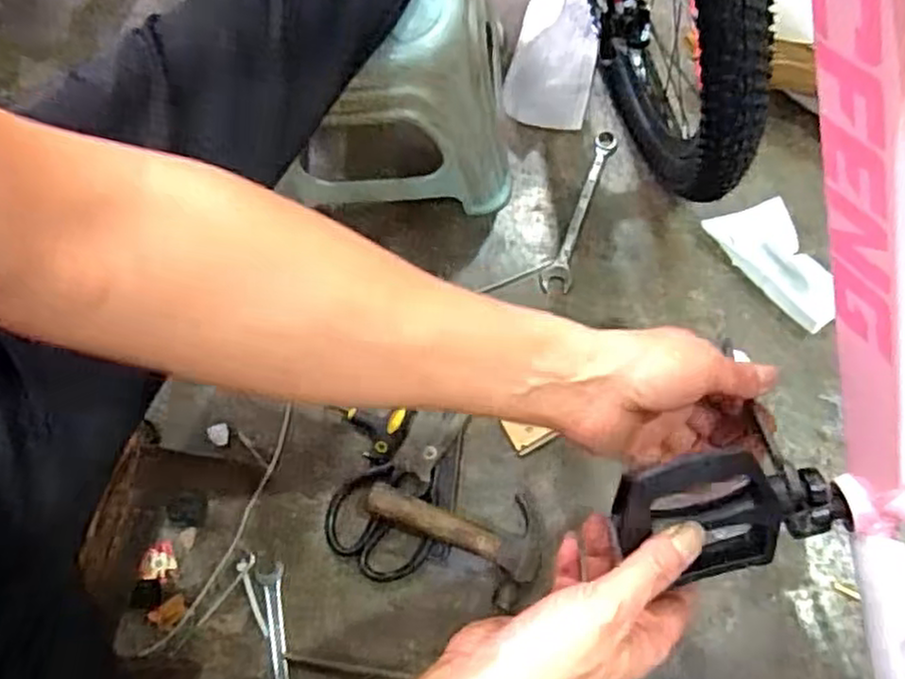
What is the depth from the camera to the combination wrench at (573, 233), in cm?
82.5
